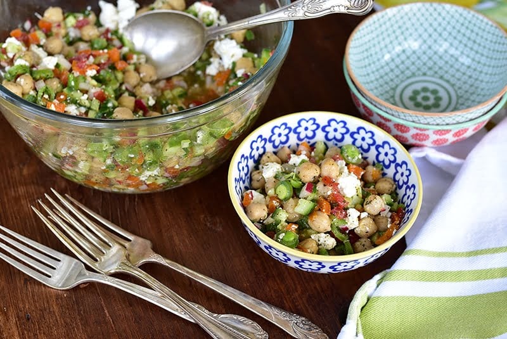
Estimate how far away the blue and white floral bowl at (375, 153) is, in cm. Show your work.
Edges: (228, 192), (422, 192)
Real size ≈ 11.9 cm
Size in the image = 422 - 228 = 194 px
Focal length ≈ 950 px
Depth = focal length × real size / size in the image = 950 × 11.9 / 194 = 58.3 cm
